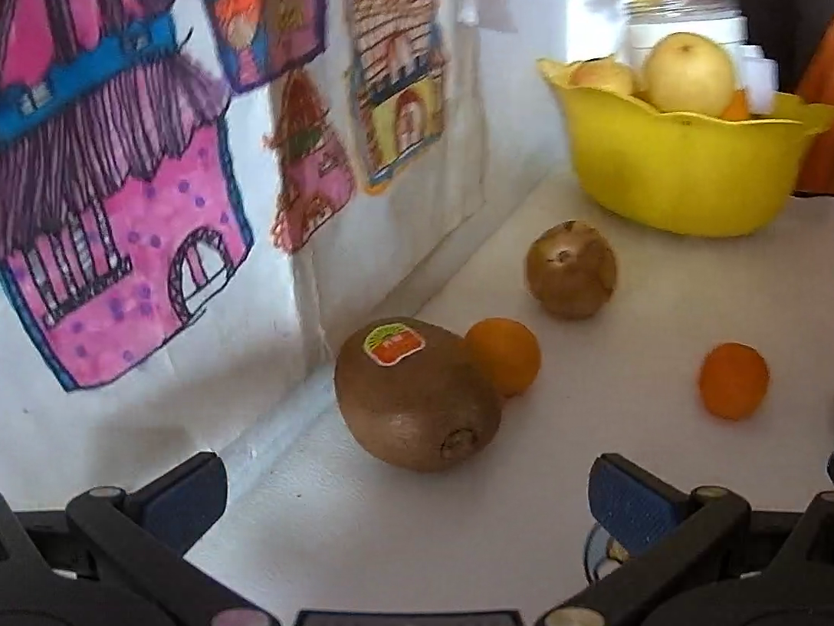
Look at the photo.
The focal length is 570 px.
To pick up the brown kiwi seen at (425, 410), how wide is it across? ~49 mm
Along the viewing direction, how far away is the small orange seen at (732, 382)? ~206 mm
